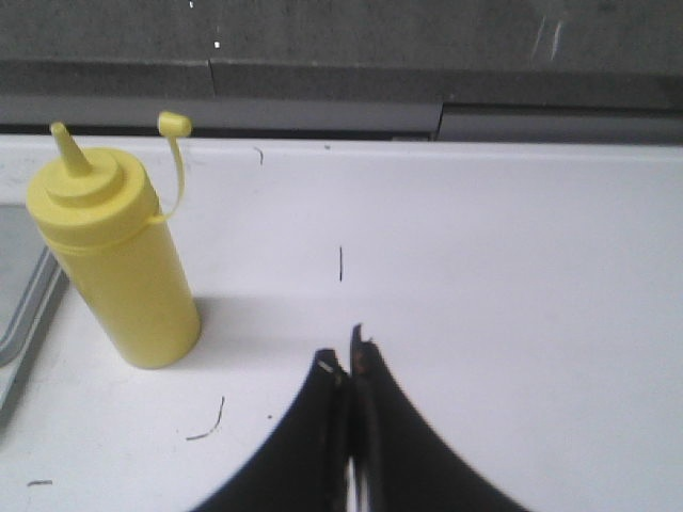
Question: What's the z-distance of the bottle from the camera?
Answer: I'd estimate 0.263m.

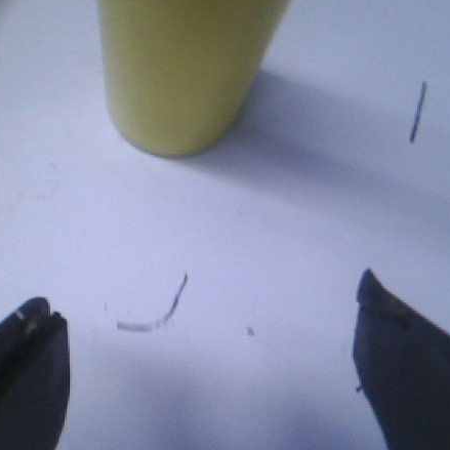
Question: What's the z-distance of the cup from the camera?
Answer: I'd estimate 0.136m.

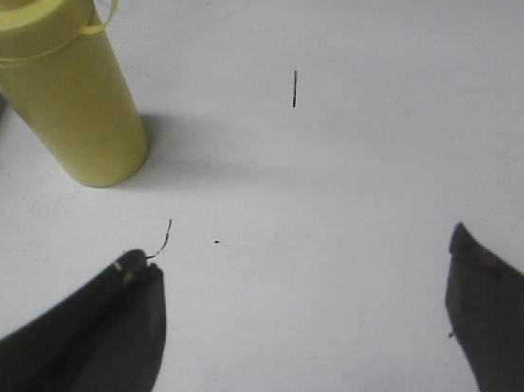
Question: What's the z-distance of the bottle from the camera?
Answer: I'd estimate 0.229m.

